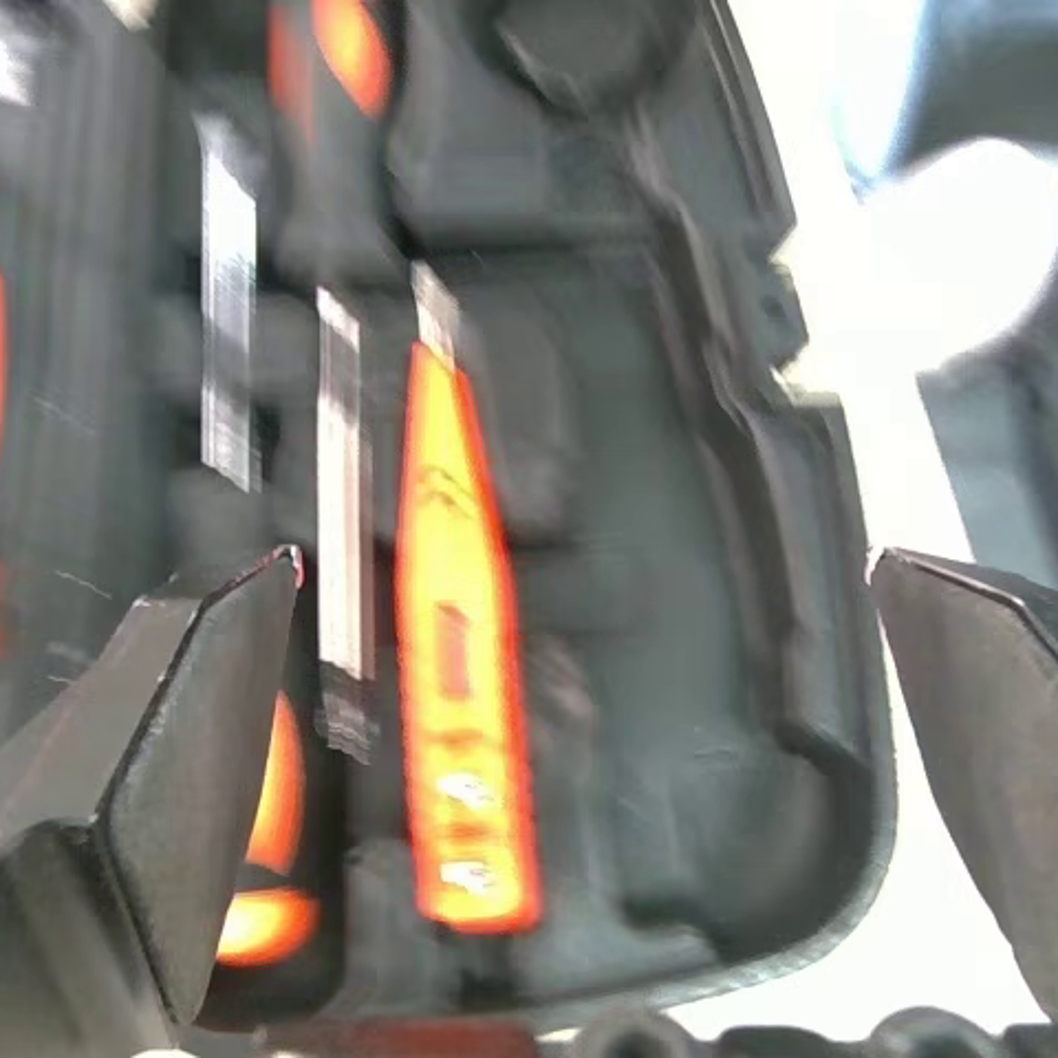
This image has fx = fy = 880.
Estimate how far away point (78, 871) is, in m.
0.062
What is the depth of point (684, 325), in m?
0.190
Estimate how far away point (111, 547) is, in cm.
15.2
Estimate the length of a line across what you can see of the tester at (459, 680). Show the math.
Actual size ~ 12.9 cm
Opposite edges: (426, 267), (480, 932)
Apparent size = sqrt((480 - 426)**2 + (932 - 267)**2) = 667 px
